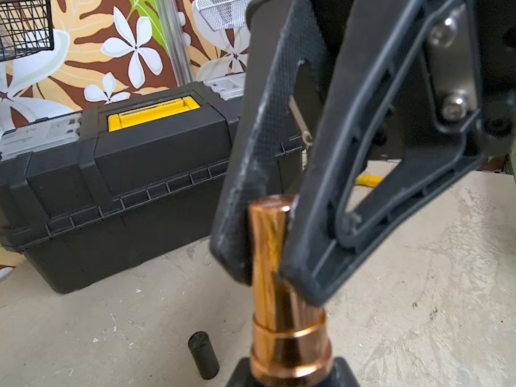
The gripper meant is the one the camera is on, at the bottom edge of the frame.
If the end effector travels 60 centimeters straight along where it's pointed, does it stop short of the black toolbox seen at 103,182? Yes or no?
no
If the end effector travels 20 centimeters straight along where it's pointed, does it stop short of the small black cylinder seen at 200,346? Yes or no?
no
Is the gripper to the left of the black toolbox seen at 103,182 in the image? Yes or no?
no
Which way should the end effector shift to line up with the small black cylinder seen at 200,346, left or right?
To center on the small black cylinder seen at 200,346, the arm must translate left.
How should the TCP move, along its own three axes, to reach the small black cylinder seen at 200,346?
Using the gripper's own axes, the move from the fingertips to the small black cylinder seen at 200,346 is 8.9 centimeters left, 16.9 centimeters down and 14.8 centimeters forward.
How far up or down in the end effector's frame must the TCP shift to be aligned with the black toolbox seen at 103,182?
The up/down move of the end effector in its own frame that lines it up with the black toolbox seen at 103,182 is 7.4 centimeters down.
